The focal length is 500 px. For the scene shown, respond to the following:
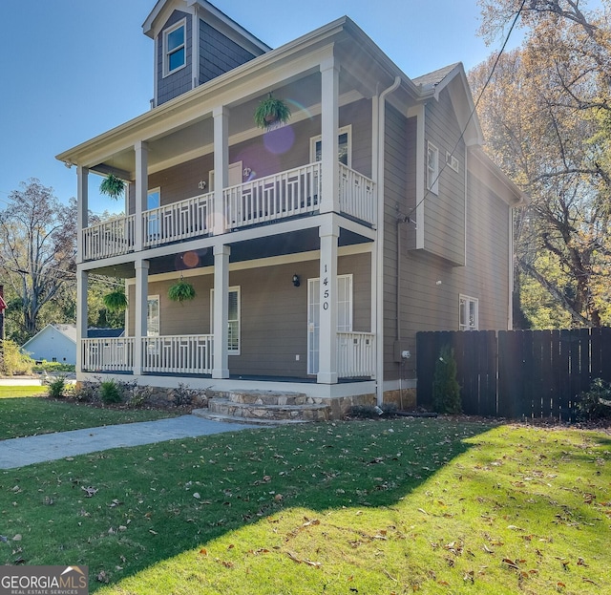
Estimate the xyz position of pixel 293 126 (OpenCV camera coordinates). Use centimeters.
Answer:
(-29, -409, 1187)

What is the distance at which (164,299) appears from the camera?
602 inches

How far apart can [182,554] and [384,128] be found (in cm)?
893

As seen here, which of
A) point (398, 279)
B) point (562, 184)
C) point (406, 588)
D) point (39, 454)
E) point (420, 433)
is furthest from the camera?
point (562, 184)

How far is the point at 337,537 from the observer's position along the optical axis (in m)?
3.46

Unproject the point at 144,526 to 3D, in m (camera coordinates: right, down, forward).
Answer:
(-1.15, 1.64, 3.55)

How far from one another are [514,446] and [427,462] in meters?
1.72

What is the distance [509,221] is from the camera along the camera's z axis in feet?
57.7

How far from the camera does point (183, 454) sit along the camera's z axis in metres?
5.73

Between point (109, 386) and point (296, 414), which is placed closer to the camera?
point (296, 414)

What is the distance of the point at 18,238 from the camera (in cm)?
3688

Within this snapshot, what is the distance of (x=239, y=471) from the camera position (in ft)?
16.3

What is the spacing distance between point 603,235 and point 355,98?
1499cm

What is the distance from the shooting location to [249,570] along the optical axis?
2.97 m

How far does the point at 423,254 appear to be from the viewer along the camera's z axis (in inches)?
449

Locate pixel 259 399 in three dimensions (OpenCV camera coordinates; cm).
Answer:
(-85, 187, 905)

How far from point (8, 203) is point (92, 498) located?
123 ft

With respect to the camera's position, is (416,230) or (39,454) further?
(416,230)

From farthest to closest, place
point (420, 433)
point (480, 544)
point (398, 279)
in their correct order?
point (398, 279)
point (420, 433)
point (480, 544)

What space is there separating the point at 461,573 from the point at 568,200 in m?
25.0

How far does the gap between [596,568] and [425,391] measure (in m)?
7.73

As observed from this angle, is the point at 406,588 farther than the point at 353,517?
No

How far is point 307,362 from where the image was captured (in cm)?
1164
